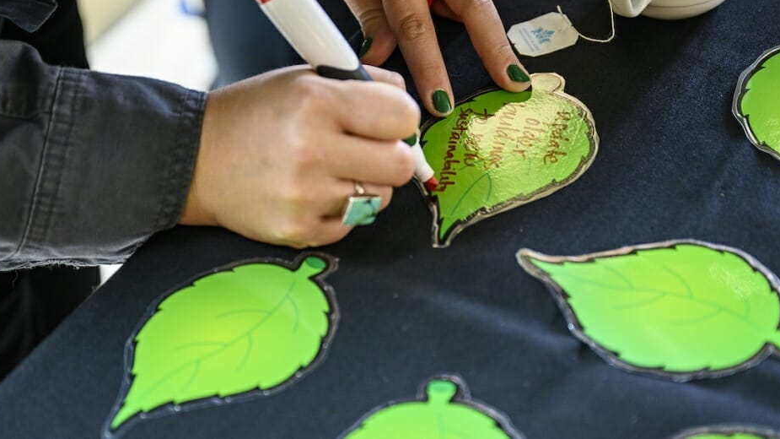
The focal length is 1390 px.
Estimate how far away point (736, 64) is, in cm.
64.0
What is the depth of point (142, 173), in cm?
59.7
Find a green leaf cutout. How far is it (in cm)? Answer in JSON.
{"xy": [230, 336], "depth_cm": 56.8}
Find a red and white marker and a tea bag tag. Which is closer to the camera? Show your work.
Red and white marker: at (314, 35), depth ≈ 58.1 cm
Tea bag tag: at (543, 35), depth ≈ 67.9 cm
Comparison: 58.1 < 67.9
Closer: red and white marker
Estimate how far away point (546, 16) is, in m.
0.689
